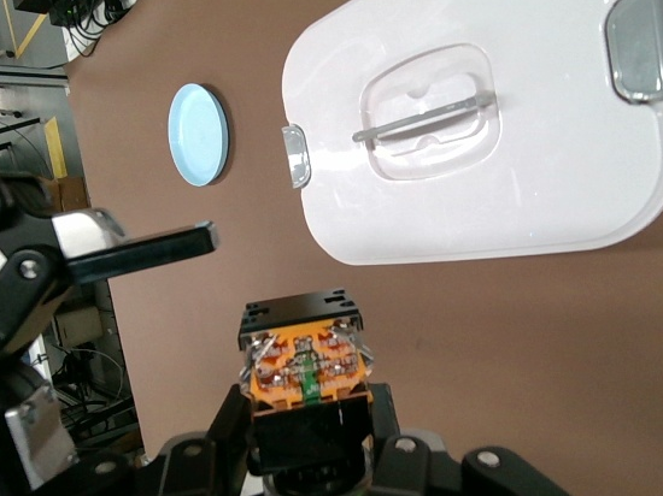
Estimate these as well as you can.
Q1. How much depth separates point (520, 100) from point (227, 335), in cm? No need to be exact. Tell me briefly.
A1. Something like 62 centimeters.

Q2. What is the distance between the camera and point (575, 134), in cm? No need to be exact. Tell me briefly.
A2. About 30 centimeters.

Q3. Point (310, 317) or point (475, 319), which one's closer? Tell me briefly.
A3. Point (310, 317) is in front.

